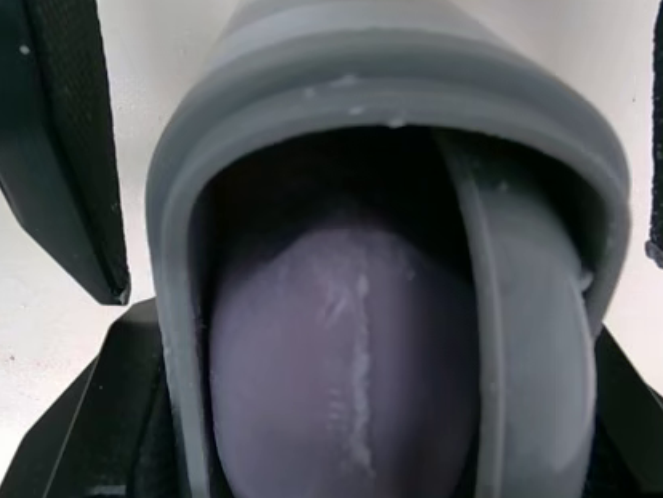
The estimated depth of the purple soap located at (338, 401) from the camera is 0.054 meters.
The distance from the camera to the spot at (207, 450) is 0.065 meters.
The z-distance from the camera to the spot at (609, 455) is 0.063 meters.
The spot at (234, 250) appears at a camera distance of 0.063 meters.
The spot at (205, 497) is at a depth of 0.066 meters.
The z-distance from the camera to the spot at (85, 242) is 0.067 meters.
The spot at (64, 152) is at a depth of 0.062 meters.
